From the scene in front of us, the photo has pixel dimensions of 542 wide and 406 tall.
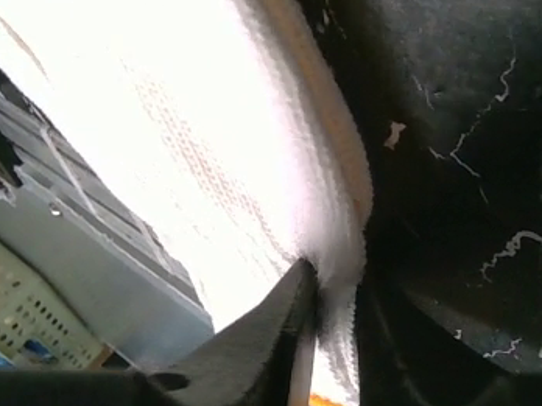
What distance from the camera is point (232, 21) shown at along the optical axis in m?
0.095

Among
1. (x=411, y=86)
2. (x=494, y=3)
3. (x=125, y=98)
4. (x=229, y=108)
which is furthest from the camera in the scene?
(x=125, y=98)

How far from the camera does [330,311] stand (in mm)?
133

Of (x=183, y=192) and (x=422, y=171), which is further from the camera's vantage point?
(x=183, y=192)

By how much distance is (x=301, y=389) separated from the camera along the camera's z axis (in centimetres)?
10.1

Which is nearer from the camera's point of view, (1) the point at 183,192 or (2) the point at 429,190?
(2) the point at 429,190

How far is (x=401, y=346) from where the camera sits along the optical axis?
86mm

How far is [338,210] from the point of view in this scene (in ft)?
0.364

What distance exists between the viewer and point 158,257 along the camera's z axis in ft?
0.945

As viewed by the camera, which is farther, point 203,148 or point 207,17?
point 203,148

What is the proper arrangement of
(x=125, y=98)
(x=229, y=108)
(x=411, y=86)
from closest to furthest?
(x=411, y=86) → (x=229, y=108) → (x=125, y=98)

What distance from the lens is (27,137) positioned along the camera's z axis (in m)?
0.305

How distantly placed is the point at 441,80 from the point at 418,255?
0.169ft

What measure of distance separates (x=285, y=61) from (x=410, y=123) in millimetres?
23

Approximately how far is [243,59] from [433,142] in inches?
1.35

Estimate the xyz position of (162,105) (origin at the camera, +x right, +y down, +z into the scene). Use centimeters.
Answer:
(-2.2, -2.1, 13.2)

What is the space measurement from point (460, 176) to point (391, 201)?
0.023 metres

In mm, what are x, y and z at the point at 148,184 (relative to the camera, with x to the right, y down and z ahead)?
(-32, -5, 166)

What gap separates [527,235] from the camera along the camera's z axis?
100 mm

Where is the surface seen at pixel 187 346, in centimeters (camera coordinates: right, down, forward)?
(-5.2, 9.1, 40.1)

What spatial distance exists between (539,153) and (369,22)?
0.032 m

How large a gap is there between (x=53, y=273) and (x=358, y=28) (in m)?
0.599

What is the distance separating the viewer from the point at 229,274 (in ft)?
0.557
